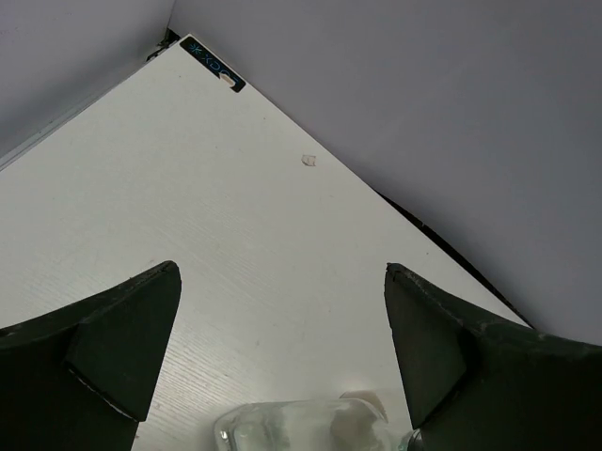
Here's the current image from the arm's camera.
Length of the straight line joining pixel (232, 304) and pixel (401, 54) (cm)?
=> about 40.6 centimetres
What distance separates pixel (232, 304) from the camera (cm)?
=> about 43.6 centimetres
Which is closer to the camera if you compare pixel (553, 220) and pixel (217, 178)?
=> pixel (217, 178)
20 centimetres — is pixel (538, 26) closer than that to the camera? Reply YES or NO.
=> NO
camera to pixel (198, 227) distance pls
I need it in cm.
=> about 45.1 centimetres
